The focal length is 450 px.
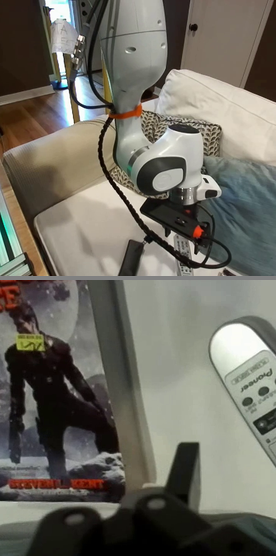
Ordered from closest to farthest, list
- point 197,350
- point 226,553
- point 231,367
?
point 226,553
point 231,367
point 197,350

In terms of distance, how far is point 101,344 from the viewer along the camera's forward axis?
10.95 inches

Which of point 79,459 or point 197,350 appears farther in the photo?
point 79,459

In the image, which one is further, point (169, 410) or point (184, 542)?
point (169, 410)

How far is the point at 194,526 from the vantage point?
0.103m

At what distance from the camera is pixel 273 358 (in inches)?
9.76

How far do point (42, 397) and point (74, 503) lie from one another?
77mm

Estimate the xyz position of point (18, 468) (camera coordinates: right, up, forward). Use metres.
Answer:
(-0.078, -0.034, 0.330)

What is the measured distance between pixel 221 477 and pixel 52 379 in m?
0.124

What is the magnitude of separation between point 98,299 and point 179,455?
15.9 centimetres

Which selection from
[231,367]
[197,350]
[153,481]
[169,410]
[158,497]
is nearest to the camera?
[158,497]

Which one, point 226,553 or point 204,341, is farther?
point 204,341

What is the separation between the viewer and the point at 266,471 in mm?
290

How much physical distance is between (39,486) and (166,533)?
23.6 centimetres

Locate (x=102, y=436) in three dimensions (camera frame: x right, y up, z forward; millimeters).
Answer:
(-21, -11, 295)

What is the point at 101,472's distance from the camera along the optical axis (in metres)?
0.304

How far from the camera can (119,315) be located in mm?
295

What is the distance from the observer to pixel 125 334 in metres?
0.299

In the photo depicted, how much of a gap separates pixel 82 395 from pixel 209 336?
86mm

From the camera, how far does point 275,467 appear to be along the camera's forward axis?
0.940 feet

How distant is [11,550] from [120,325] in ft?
0.545

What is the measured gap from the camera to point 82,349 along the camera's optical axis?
0.925ft

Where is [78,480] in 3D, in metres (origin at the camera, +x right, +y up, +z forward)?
(-0.037, -0.041, 0.314)
